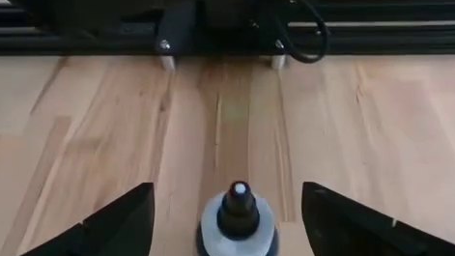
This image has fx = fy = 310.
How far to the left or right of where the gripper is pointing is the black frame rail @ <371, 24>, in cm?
Just about 16.6 cm right.
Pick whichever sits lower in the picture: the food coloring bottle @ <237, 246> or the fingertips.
The food coloring bottle @ <237, 246> is lower in the picture.
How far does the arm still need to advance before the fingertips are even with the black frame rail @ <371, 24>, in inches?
9.9 in.
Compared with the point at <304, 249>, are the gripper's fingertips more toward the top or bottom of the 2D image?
The gripper's fingertips are nearer the top of the 2D image than the point at <304, 249>.
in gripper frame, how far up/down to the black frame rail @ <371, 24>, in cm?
Move the gripper 5.6 cm up.
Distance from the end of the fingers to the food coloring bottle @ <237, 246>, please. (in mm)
roughly 19 mm
